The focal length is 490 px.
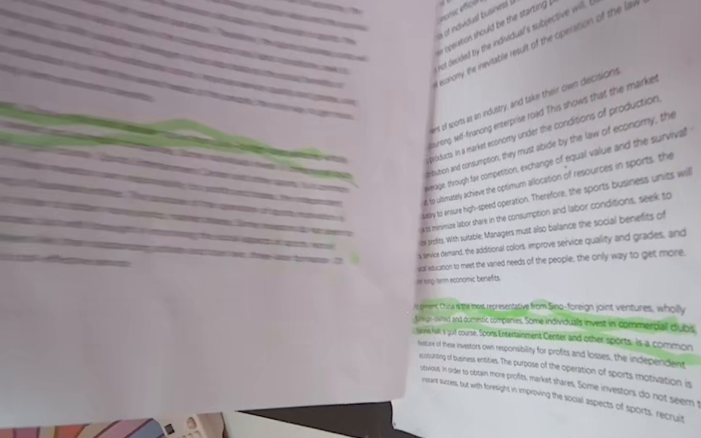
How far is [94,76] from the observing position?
0.223 meters

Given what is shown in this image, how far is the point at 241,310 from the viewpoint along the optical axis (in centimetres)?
23.6

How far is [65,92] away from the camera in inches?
8.69

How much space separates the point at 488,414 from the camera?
23.4cm

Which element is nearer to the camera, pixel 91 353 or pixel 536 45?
pixel 536 45

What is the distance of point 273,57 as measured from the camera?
0.771 feet

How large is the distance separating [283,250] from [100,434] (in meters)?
0.572

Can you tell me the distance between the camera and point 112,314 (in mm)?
223

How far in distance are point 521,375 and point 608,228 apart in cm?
8.1

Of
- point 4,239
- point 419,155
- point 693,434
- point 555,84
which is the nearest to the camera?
point 693,434

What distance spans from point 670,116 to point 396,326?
0.528ft

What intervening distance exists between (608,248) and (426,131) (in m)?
0.108

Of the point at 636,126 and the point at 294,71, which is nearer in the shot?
the point at 636,126

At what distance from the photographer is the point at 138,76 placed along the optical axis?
0.226 m

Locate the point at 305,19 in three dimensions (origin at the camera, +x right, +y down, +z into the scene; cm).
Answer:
(-1.7, -8.3, 23.7)

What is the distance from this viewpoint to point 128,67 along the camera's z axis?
22.5 centimetres

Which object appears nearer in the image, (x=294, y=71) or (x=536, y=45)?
(x=536, y=45)

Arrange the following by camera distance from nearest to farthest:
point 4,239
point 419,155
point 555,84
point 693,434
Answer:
point 693,434 < point 555,84 < point 4,239 < point 419,155

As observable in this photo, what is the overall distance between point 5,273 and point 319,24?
0.512 ft

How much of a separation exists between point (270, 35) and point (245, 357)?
137mm

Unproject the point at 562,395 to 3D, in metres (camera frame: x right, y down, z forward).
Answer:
(0.095, 0.074, 0.199)

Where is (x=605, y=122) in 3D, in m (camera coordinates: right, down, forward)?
(0.098, -0.035, 0.176)

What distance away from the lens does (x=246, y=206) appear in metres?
0.235
